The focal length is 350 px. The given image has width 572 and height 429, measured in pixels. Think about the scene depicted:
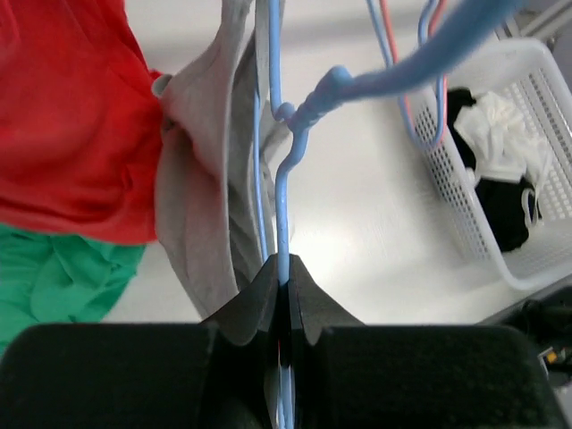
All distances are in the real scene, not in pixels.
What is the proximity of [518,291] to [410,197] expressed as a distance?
25.0cm

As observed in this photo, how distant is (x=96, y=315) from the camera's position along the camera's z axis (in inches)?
16.08

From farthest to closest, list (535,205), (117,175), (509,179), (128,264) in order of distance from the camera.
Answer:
(535,205) > (509,179) > (128,264) > (117,175)

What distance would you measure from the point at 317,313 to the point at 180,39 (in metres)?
0.549

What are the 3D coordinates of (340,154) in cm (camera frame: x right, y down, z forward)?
(8.3, -10.3, 55.0)

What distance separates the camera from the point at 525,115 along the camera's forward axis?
0.607 metres

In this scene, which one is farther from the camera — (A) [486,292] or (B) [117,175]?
(A) [486,292]

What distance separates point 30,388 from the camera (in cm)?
3.1

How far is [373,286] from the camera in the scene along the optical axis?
522 mm

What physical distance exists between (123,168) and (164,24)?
0.896 feet

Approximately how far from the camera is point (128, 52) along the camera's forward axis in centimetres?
42.6

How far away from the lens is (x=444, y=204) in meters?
0.567

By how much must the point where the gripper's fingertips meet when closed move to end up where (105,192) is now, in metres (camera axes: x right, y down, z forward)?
(-0.178, -0.044, 0.192)

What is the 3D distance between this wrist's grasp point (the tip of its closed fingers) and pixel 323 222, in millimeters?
376

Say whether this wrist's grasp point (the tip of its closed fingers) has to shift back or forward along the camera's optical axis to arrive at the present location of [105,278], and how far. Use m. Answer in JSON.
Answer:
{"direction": "forward", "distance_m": 0.251}

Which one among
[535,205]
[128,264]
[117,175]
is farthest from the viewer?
[535,205]

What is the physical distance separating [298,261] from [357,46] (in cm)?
57.3

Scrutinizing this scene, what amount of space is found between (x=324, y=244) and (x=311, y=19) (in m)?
0.380

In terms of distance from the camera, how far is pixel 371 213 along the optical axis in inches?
21.40

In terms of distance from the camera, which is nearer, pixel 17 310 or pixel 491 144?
pixel 17 310

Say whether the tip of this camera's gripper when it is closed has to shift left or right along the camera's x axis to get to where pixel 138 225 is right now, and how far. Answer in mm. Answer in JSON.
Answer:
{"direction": "left", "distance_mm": 149}

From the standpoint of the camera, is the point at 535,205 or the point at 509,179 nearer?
the point at 509,179

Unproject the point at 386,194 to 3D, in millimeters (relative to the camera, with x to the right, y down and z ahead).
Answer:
(156, -41, 557)

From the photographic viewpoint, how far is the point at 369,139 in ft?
1.864

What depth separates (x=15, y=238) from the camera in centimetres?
38.9

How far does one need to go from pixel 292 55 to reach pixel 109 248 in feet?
1.309

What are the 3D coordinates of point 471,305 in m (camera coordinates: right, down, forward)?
(0.295, 0.137, 0.559)
